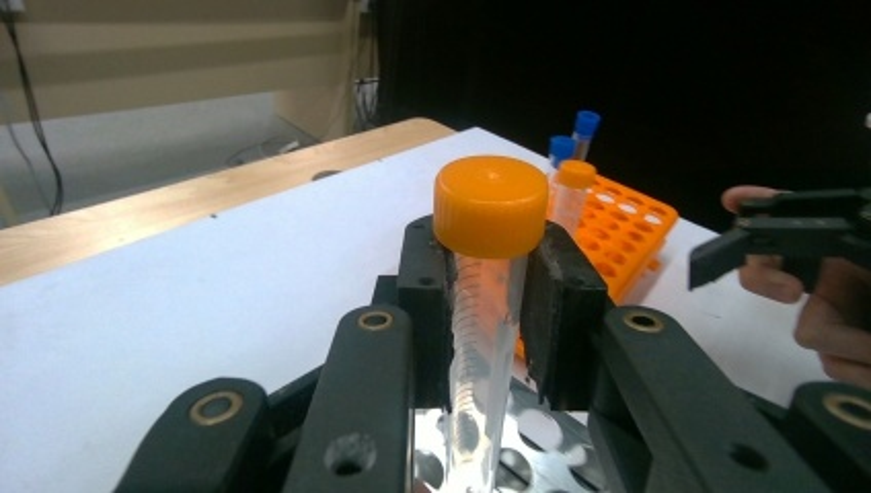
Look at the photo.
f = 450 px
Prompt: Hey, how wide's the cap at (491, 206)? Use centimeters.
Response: 2.2

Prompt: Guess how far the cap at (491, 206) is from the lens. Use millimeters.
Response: 81

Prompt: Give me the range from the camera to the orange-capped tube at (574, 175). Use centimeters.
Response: 25.7

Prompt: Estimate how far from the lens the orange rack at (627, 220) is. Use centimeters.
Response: 38.8

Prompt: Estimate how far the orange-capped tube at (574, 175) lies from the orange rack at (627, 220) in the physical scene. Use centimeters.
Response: 15.8

